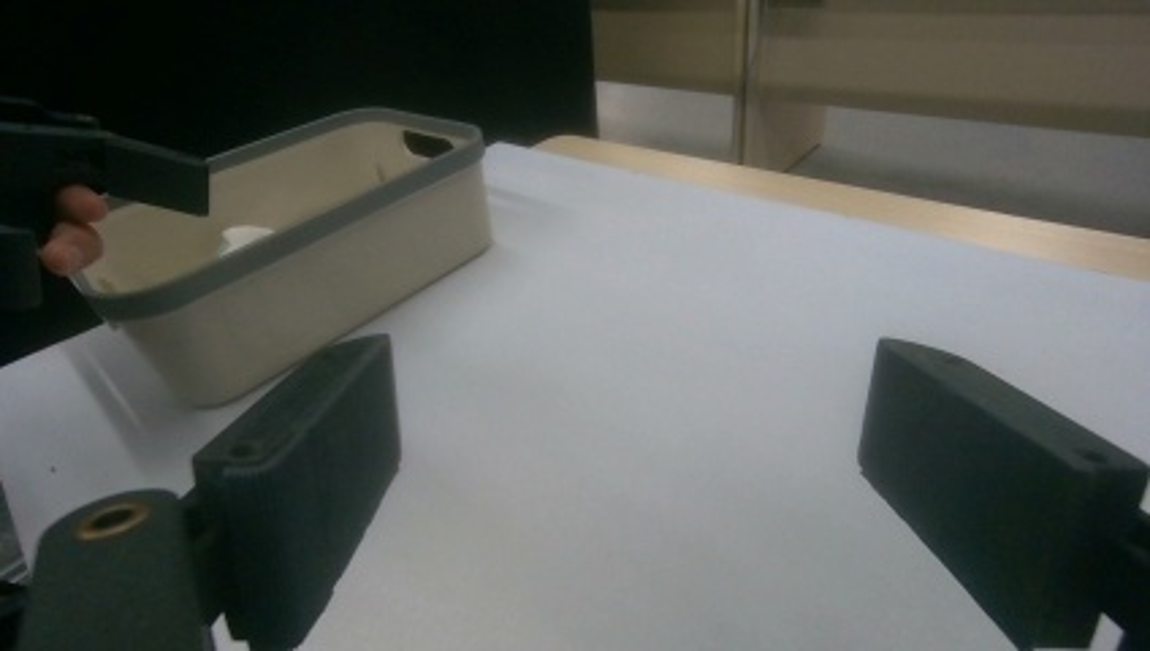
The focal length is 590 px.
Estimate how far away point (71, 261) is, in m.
0.227
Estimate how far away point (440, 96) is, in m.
1.210
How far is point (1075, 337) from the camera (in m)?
0.313
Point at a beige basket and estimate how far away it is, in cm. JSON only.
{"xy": [372, 210], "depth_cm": 37.1}
